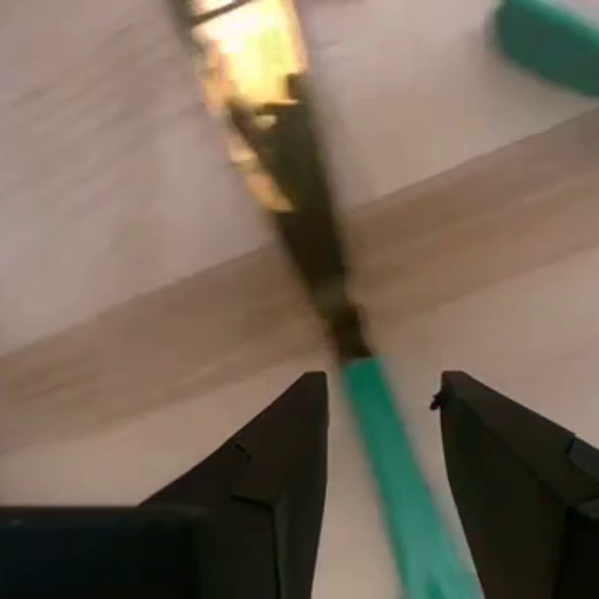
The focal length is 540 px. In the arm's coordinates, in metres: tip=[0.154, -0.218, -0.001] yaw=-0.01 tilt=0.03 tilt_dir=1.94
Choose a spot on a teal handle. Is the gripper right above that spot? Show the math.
Teal handle: pixel (433, 563)
Where the gripper would land: (376, 380)
Gap right in the image ≈ 0.015 m
Gap up in the image ≈ -0.048 m
Image right, in the arm's axes = (cos(yaw), sin(yaw)) = (cos(-0.01), sin(-0.01)) = (1.000, -0.010)
Image up, in the arm's axes = (-sin(yaw), cos(yaw)) = (0.010, 1.000)
Move = gap right × image right + gap up × image up = 0.015 × (1.000, -0.010) + (-0.048) × (0.010, 1.000) = (0.015, -0.048) m
Target = tip + move = (0.154, -0.218) + (0.015, -0.048) = (0.169, -0.266) m
Length of the move = √(0.015² + (-0.048)²) = 0.050 m
Lined up (within 0.02 m)? 0.050 ≥ 0.02, so no
